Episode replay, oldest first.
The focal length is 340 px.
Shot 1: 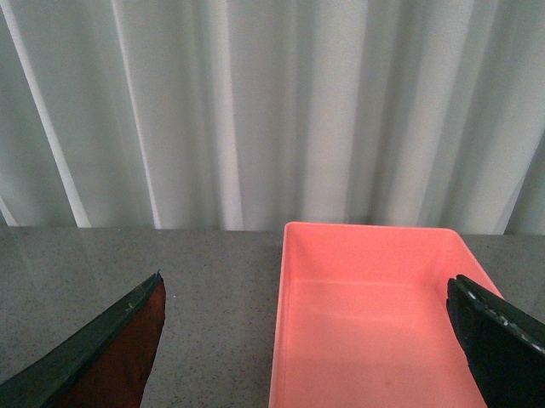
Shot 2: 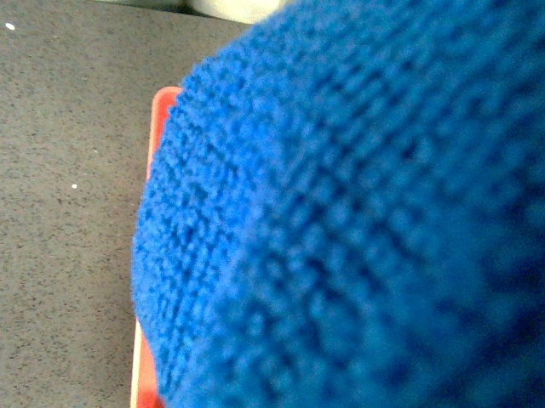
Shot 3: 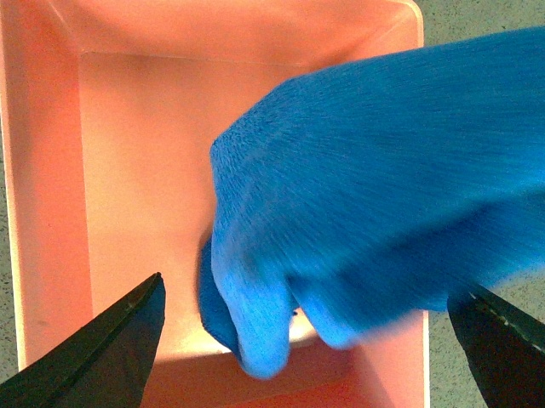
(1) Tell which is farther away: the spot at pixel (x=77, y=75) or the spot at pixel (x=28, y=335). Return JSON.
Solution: {"answer": "spot at pixel (x=77, y=75)"}
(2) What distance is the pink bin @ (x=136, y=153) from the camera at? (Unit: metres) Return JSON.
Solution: {"answer_m": 0.267}
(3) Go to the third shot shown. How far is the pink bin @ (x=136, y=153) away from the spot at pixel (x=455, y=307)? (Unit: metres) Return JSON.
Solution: {"answer_m": 0.245}
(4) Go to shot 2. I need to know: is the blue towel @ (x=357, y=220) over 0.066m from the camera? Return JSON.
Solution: {"answer": false}
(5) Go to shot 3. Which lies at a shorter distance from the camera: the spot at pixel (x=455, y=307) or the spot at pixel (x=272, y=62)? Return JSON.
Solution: {"answer": "spot at pixel (x=455, y=307)"}
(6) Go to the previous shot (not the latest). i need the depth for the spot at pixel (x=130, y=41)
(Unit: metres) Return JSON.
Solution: {"answer_m": 0.351}
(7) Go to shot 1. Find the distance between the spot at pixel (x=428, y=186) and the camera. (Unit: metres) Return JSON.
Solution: {"answer_m": 0.598}
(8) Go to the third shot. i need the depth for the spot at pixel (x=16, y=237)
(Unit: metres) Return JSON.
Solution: {"answer_m": 0.166}
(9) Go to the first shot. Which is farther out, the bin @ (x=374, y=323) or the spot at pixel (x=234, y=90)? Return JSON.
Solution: {"answer": "spot at pixel (x=234, y=90)"}
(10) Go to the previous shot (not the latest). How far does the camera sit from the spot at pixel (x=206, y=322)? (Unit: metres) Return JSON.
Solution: {"answer_m": 0.062}
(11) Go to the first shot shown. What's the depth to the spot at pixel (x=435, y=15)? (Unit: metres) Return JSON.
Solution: {"answer_m": 0.472}
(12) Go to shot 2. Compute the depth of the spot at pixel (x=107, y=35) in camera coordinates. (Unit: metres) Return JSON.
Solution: {"answer_m": 0.346}
